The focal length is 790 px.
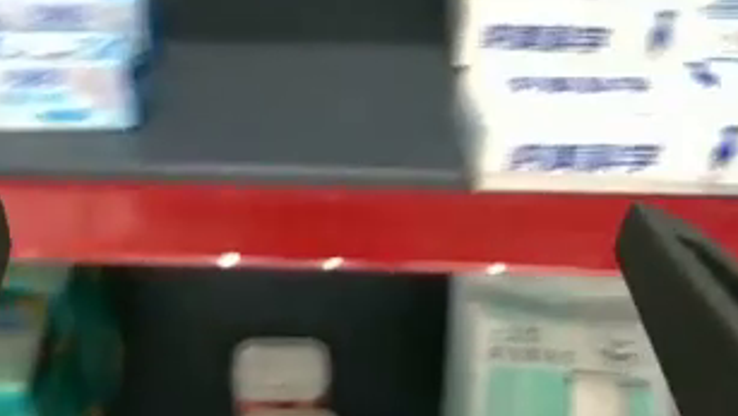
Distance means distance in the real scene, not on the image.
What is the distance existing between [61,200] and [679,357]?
312mm

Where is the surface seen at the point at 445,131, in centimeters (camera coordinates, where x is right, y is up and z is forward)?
(3.7, 3.8, 40.7)

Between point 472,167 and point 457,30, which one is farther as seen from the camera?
point 457,30

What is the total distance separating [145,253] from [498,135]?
0.175m

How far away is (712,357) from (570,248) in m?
0.289

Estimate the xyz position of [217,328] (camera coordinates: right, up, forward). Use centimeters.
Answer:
(-15.3, -12.2, 76.9)

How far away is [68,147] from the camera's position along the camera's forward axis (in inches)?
14.80

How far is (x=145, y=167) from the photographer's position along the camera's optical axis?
36.9cm

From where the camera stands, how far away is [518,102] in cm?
37.2

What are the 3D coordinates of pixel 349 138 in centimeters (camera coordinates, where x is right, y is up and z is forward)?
(-1.1, 3.4, 39.8)

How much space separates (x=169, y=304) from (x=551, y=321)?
36.5 cm

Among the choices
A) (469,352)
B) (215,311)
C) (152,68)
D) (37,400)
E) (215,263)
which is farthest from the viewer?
(215,311)

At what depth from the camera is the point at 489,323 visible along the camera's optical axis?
662 mm

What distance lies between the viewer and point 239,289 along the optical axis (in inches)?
30.46

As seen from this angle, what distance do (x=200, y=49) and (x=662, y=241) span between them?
0.379 meters

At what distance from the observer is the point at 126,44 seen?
0.383m

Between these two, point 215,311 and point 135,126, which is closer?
point 135,126

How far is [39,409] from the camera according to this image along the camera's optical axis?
527mm

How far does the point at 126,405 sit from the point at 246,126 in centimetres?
40.0

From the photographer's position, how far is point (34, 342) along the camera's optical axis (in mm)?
525

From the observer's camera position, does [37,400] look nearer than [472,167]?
No

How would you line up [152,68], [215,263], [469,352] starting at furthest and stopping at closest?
[469,352] > [152,68] > [215,263]

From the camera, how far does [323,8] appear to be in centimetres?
50.8
